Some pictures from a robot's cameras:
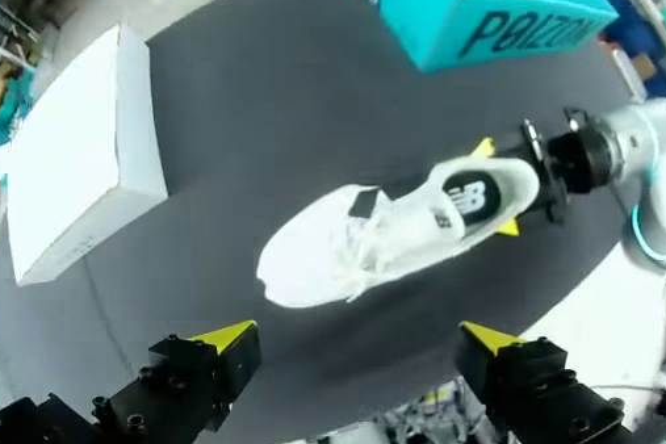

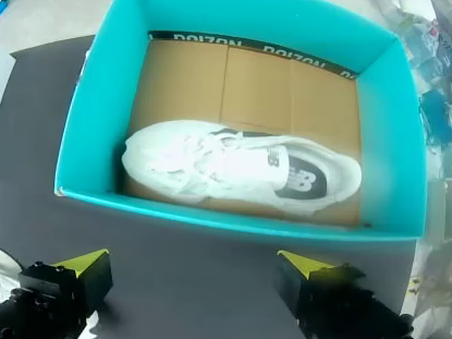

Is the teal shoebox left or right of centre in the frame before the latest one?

Right

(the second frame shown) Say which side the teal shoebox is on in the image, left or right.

Left

